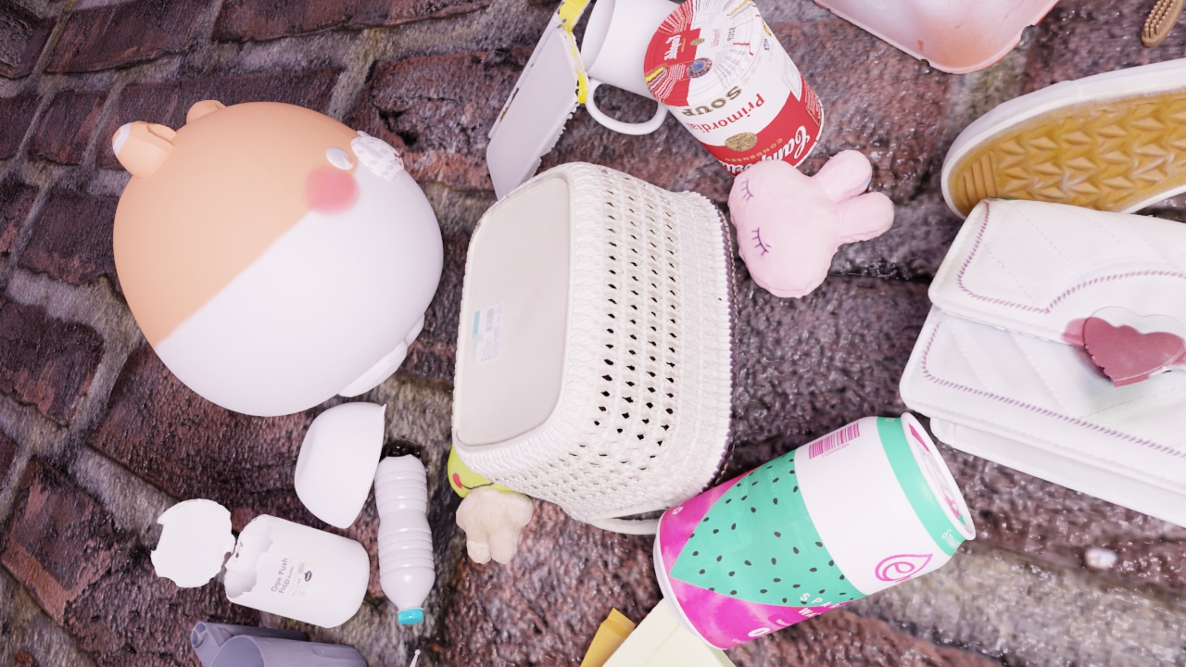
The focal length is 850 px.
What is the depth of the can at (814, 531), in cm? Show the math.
Edge pixels: (664, 598), (948, 468)
True size ≈ 17.9 cm
Apparent size = √((948 − 664)² + (598 − 468)²) = 312 px
Depth = focal length × true size / apparent size = 850 × 17.9 / 312 = 48.8 cm
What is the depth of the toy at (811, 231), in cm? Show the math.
Edge pixels: (738, 245), (873, 170)
True size ≈ 10.5 cm
Apparent size = √((873 − 738)² + (245 − 170)²) = 154 px
Depth = focal length × true size / apparent size = 850 × 10.5 / 154 = 58.0 cm
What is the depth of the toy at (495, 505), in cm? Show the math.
Edge pixels: (451, 447), (505, 564)
True size ≈ 10.1 cm
Apparent size = √((505 − 451)² + (564 − 447)²) = 129 px
Depth = focal length × true size / apparent size = 850 × 10.1 / 129 = 66.6 cm
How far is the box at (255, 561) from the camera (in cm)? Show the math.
Edge pixels: (156, 521), (368, 582)
True size ≈ 18.4 cm
Apparent size = √((368 − 156)² + (582 − 521)²) = 221 px
Depth = focal length × true size / apparent size = 850 × 18.4 / 221 = 70.8 cm
